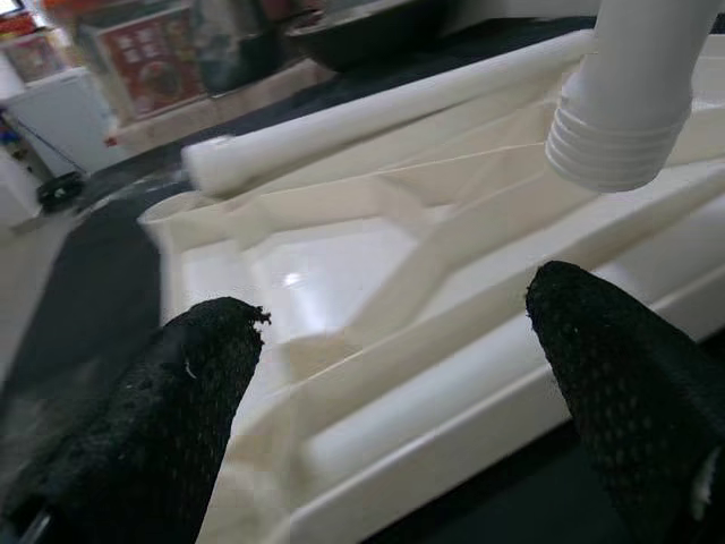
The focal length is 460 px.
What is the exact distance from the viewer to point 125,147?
1049 mm

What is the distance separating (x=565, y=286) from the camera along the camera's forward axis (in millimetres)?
90

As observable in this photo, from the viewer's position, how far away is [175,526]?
0.213 feet

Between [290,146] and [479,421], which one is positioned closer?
[479,421]

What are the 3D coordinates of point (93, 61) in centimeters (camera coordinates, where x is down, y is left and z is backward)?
(-46.1, 60.0, -100.0)

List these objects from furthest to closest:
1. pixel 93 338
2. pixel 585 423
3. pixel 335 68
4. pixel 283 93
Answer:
pixel 283 93 > pixel 335 68 > pixel 93 338 > pixel 585 423

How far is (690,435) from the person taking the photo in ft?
0.188

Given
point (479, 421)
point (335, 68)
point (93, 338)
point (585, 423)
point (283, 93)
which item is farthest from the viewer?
point (283, 93)

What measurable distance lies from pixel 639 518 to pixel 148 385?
0.072 metres

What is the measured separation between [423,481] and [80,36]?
1.176 m

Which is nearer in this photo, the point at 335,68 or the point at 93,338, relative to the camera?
the point at 93,338

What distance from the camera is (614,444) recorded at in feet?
0.235

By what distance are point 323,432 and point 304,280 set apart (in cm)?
14.0

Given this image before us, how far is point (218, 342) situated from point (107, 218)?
564mm

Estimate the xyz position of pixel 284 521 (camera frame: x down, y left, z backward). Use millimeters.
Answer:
(78, 26, -143)

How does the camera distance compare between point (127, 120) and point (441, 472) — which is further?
point (127, 120)

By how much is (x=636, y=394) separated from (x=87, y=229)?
61.5 cm

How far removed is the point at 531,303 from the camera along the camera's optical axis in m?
0.102

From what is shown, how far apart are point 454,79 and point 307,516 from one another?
15.14 inches

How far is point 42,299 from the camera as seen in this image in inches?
16.82

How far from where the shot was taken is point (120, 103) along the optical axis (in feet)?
3.446

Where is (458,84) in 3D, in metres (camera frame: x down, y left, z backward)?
(-0.171, -0.082, -0.418)

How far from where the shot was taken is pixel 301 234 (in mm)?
365
